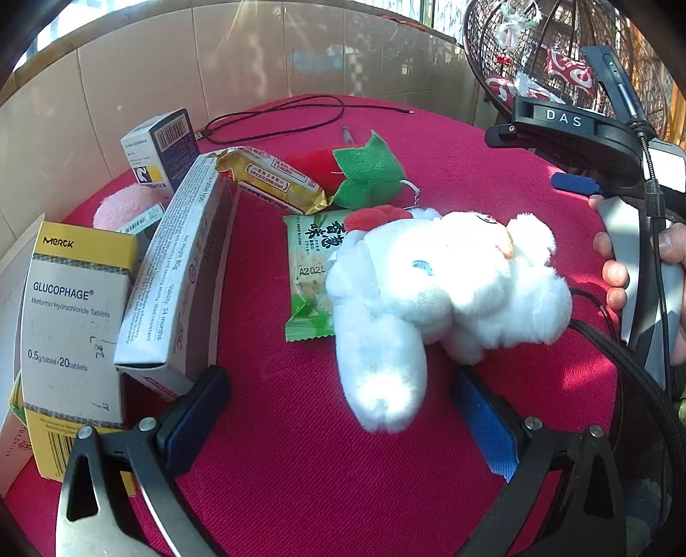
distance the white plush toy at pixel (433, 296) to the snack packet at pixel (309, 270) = 7.2 centimeters
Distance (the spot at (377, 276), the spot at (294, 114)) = 38.7 centimeters
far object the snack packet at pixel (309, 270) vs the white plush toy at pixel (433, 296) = the snack packet
